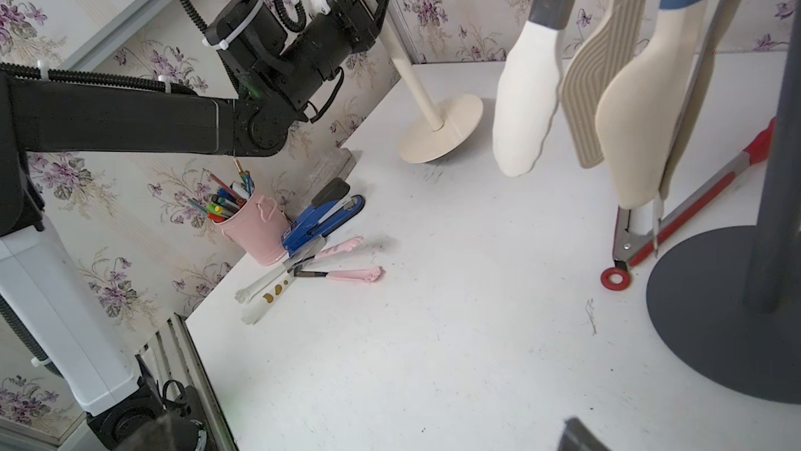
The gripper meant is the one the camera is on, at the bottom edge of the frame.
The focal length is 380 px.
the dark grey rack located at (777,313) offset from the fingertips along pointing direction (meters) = 0.167
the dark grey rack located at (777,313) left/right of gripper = right
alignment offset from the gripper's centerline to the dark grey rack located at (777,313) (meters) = right 0.309 and down 0.093
